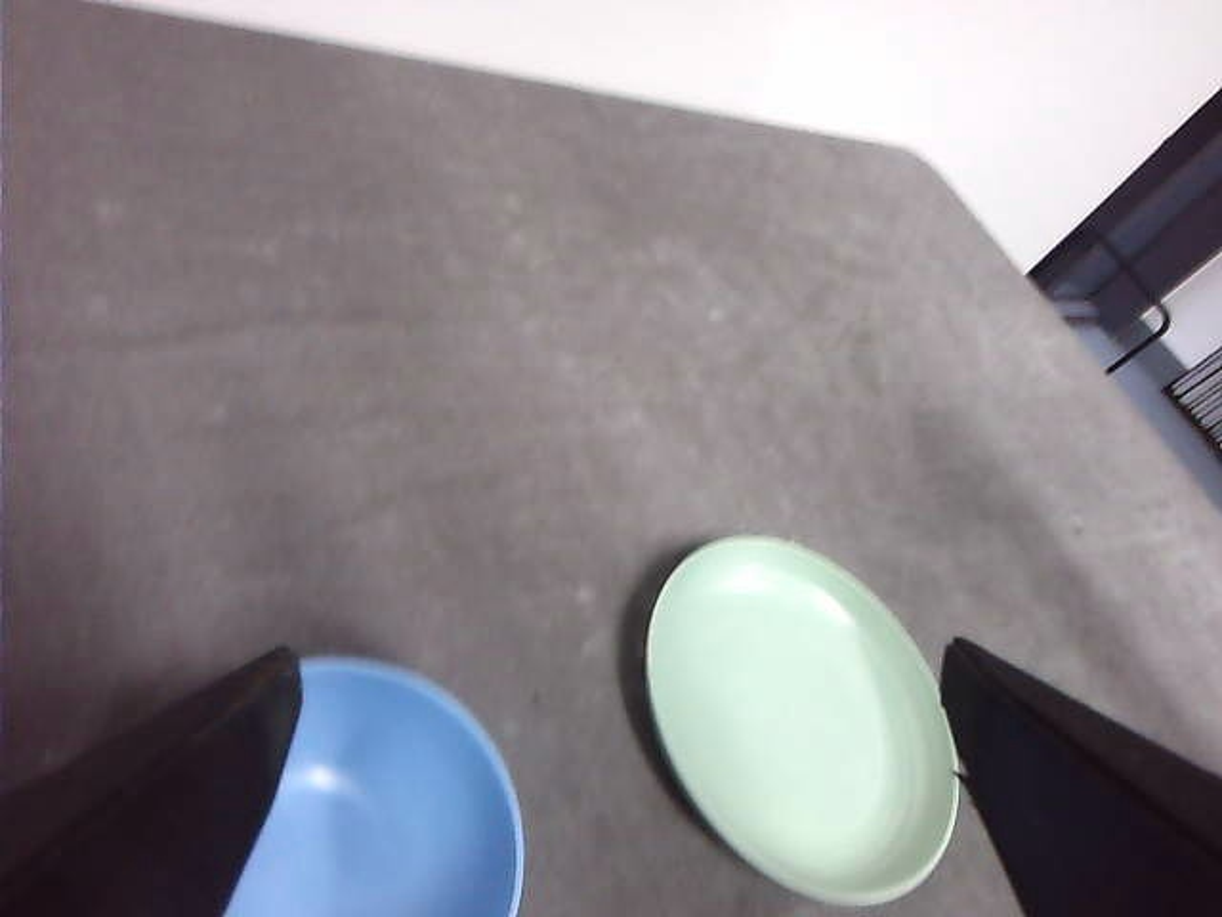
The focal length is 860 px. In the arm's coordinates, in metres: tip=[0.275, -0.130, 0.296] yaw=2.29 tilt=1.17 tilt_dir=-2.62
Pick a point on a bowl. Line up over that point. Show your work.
Bowl: at (384, 812)
Spot straight below the gripper: below the image
Gap right in the image ≈ 0.012 m
Gap up in the image ≈ 0.079 m
Image right, in the arm's axes = (cos(yaw), sin(yaw)) = (cos(2.29), sin(2.29)) = (-0.659, 0.752)
Image up, in the arm's axes = (-sin(yaw), cos(yaw)) = (-0.752, -0.659)
Move = gap right × image right + gap up × image up = 0.012 × (-0.659, 0.752) + 0.079 × (-0.752, -0.659) = (-0.067, -0.043) m
New position = tip + move = (0.275, -0.130) + (-0.067, -0.043) = (0.208, -0.173) m
Length of the move = √((-0.067)² + (-0.043)²) = 0.080 m
Lined up before the move (within 0.02 m)? 0.080 ≥ 0.02, so no
